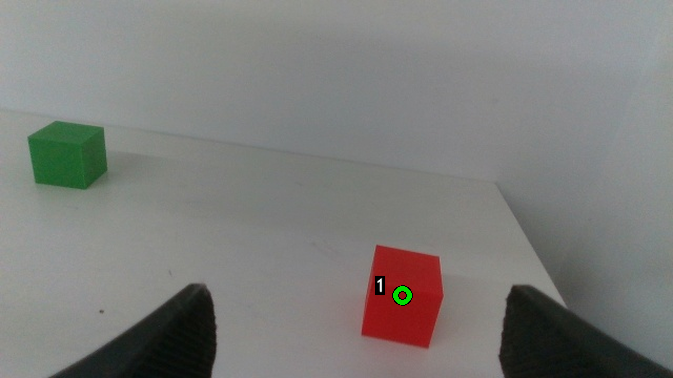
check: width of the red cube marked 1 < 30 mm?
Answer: no
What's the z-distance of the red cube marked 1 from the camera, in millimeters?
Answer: approx. 327 mm
